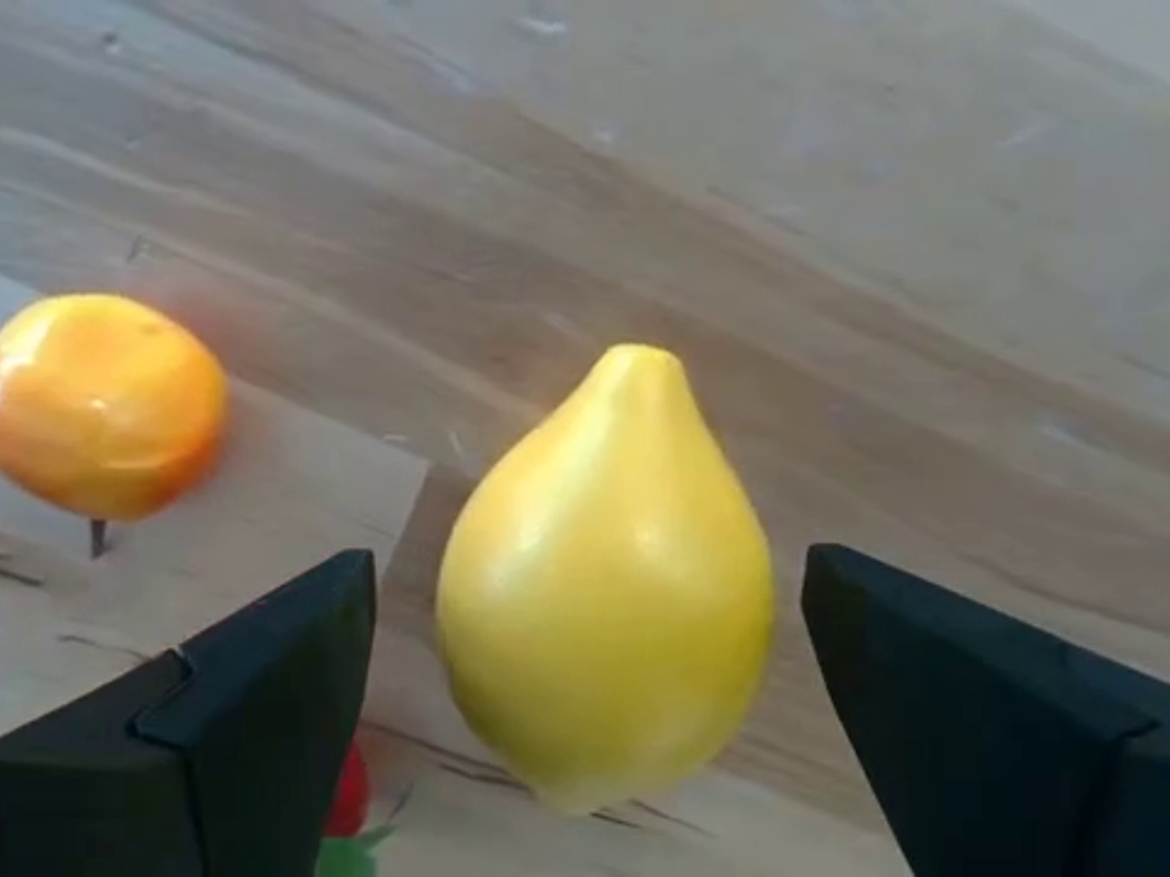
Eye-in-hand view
Set the gripper width for the fruit located at (603, 576): how wide is it in inches? Reply in plain English.
Looks like 1.7 inches.
Depth of the fruit located at (603, 576) from the viewer in inches? Reply in plain English.
Depth: 3.5 inches.
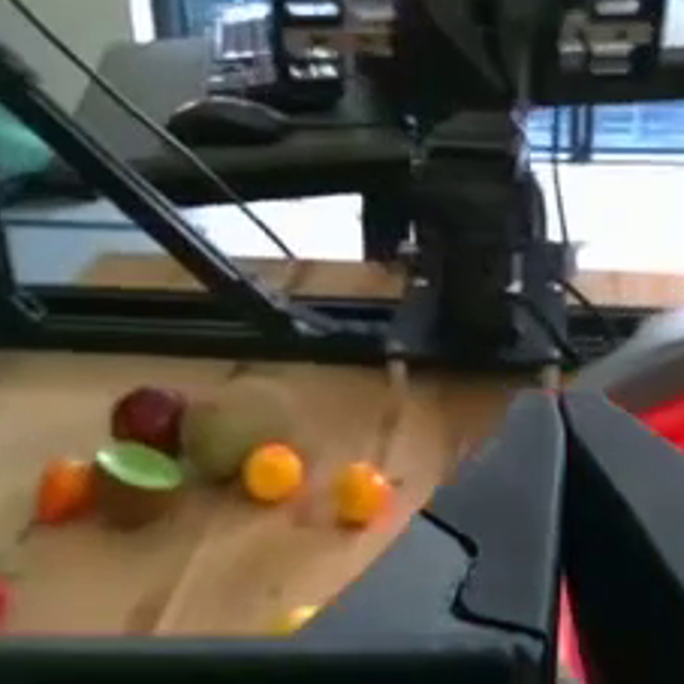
Set the gripper width for the scattered fruit located at (140, 477): how wide is it in inches? Reply in plain English.
Looks like 1.8 inches.
Depth of the scattered fruit located at (140, 477) from the viewer in inches? Reply in plain English.
Depth: 20.6 inches.
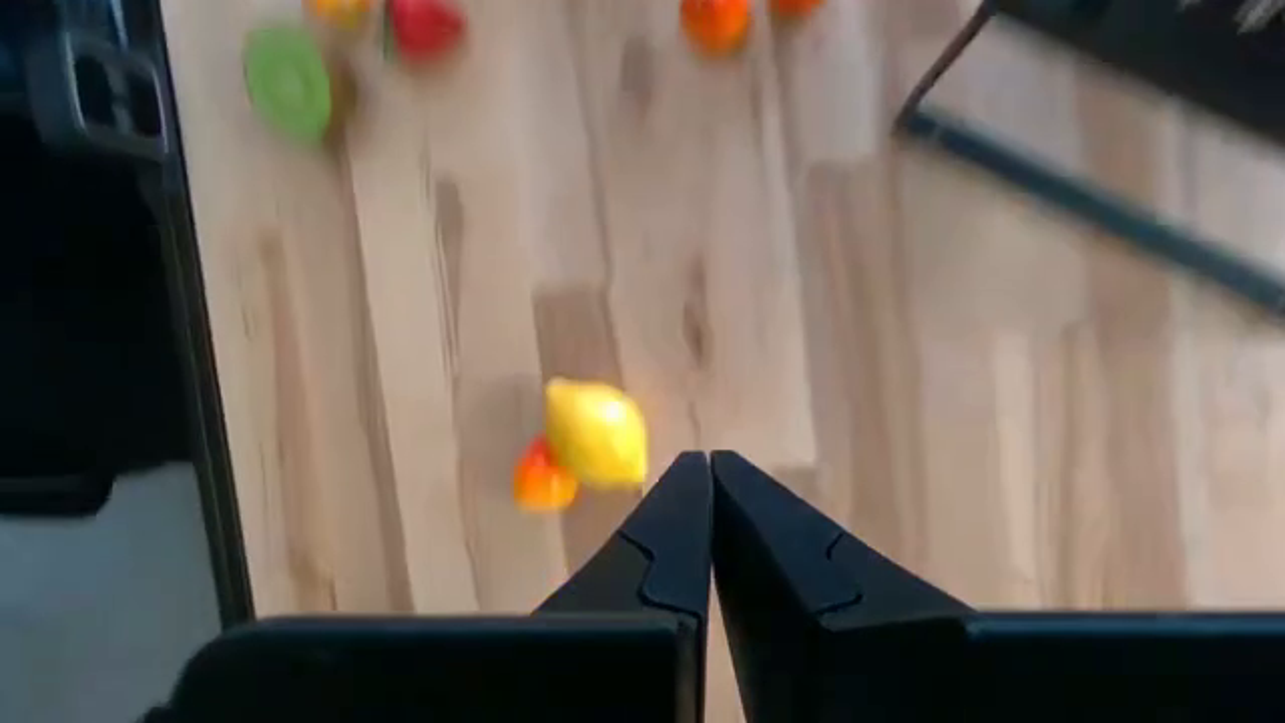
Set the gripper width for the orange fruit located at (547, 485): how wide is it in inches? Reply in plain English.
Looks like 1.0 inches.
Depth of the yellow lemon located at (595, 428) from the viewer in inches? Reply in plain English.
Depth: 11.6 inches.
